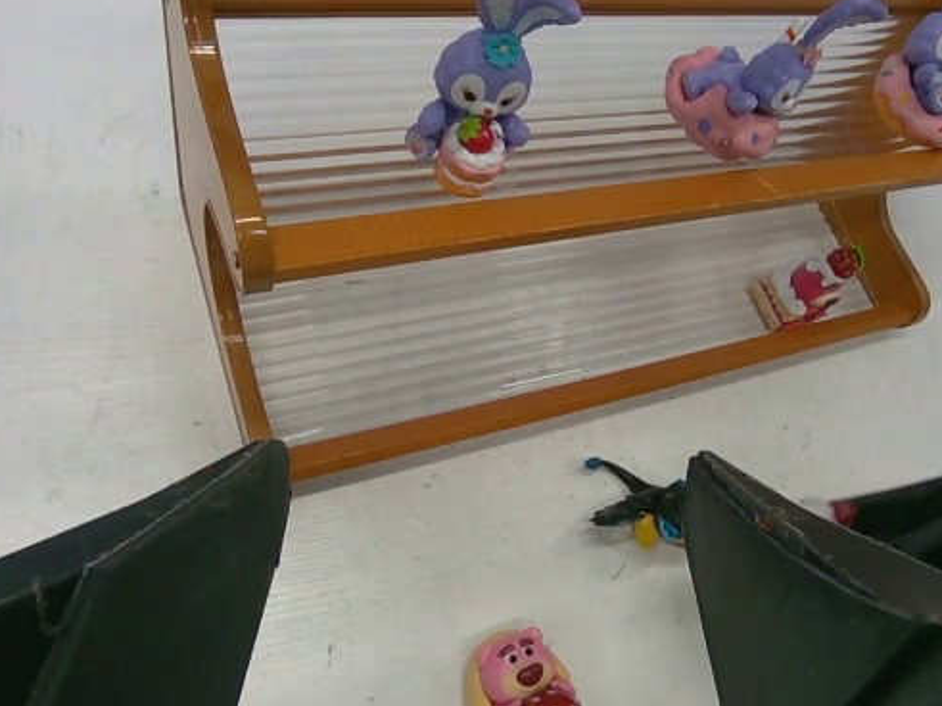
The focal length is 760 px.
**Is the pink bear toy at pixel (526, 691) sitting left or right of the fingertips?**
right

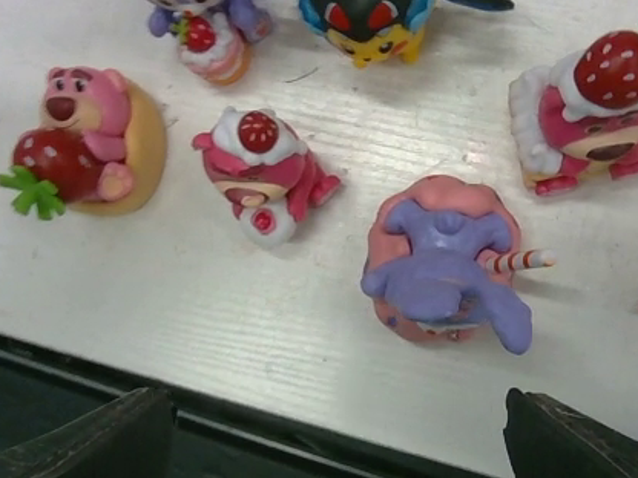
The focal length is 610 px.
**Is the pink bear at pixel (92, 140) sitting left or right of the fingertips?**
left

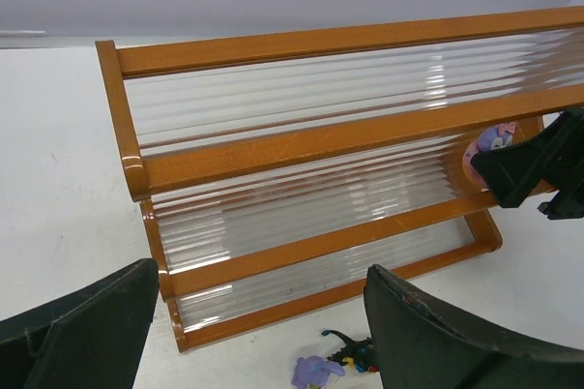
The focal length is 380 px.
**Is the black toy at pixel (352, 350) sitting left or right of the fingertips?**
right

